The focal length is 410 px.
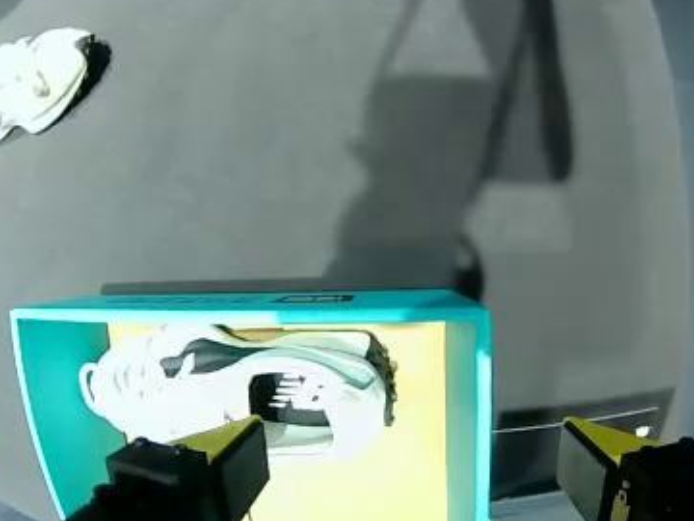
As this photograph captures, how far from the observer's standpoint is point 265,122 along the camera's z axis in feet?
1.218

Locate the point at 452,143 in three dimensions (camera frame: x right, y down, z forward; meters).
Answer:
(0.092, -0.107, 0.352)

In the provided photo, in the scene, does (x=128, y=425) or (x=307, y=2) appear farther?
(x=307, y=2)

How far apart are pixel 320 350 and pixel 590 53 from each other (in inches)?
15.54

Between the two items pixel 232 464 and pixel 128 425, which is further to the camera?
pixel 128 425

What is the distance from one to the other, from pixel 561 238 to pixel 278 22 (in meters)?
0.358

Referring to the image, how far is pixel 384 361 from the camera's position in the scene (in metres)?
0.351

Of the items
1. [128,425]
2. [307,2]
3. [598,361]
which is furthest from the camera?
[307,2]

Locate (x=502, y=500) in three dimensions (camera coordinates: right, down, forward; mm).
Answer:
(149, 249, 346)

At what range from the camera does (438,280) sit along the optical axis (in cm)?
35.4

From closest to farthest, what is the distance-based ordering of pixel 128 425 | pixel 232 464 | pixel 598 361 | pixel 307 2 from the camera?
pixel 232 464 → pixel 128 425 → pixel 598 361 → pixel 307 2

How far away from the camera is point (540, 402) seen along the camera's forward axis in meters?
0.344

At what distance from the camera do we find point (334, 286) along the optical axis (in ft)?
1.195

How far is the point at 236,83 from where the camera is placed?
0.375m

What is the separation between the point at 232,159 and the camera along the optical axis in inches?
14.76

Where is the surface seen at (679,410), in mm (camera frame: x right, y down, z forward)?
(367, 171, 324)

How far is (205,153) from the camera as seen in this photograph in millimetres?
378

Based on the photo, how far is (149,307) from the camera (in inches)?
9.80

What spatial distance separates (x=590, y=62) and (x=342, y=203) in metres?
0.297

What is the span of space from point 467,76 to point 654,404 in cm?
40.0

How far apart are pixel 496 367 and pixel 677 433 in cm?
25.8

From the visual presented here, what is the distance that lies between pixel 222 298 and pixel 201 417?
0.325 feet
